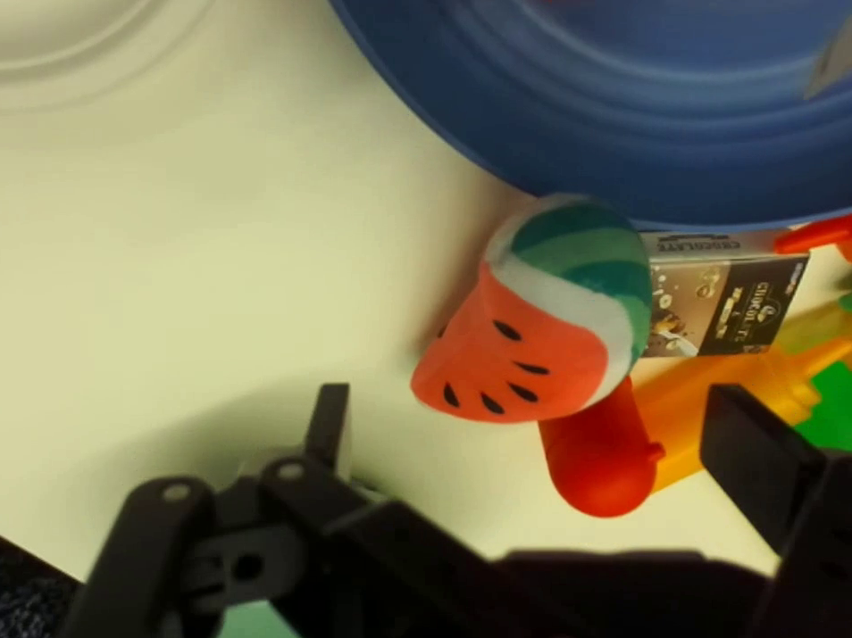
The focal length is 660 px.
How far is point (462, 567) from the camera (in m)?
0.085
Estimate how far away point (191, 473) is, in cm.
32.7
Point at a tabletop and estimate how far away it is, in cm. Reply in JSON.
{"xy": [179, 294], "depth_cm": 25.1}
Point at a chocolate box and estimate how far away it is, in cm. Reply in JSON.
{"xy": [724, 303], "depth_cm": 23.6}
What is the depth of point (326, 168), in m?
0.216
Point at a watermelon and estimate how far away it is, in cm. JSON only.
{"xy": [537, 321], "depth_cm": 17.3}
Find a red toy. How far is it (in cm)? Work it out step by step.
Location: (605, 468)
Edge pixels: (552, 481), (648, 435)
Apparent size = √((648 − 552)² + (481 − 435)²) = 106 px
Physical size ≈ 4.1 cm
Depth = focal length × physical size / apparent size = 660 × 4.1 / 106 = 25.5 cm
